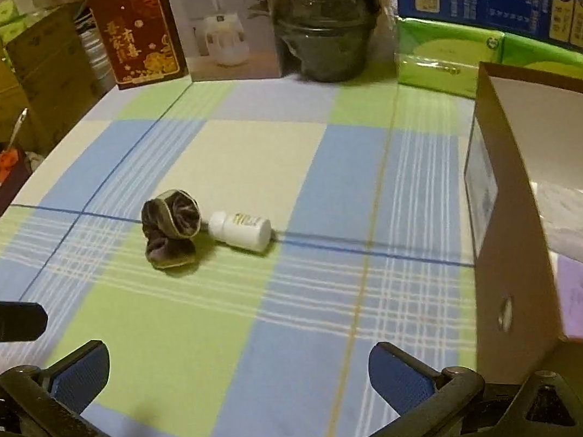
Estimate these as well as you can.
Question: Assuming the camera doesn't move, which way should the dark fabric scrunchie seen at (171, 233) be pushed sideways so it sits in the horizontal centre of the image?
Options: right | left
Answer: right

Question: Considering the gripper fingers open to 1cm, is the small white bottle seen at (241, 231) too wide to fit between them?
Options: No | Yes
Answer: Yes

Question: Where the small white bottle seen at (241, 231) currently is, that's where the dark fabric scrunchie seen at (171, 233) should go; what's the move in the camera's left/right, up/down and forward/back directions?
Options: 5cm to the left; 0cm up; 1cm forward | 5cm to the right; 0cm up; 1cm forward
Answer: 5cm to the right; 0cm up; 1cm forward

